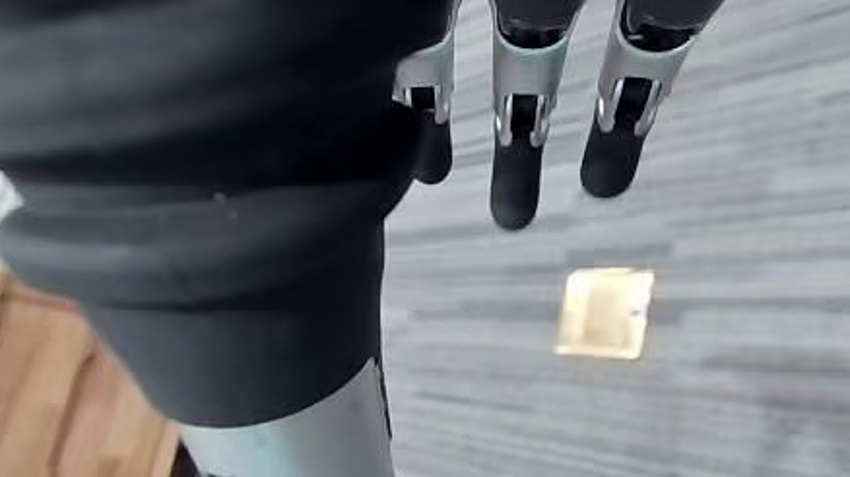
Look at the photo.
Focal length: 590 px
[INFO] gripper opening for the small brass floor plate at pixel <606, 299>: 10.4 cm
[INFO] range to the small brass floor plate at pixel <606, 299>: 71.0 cm
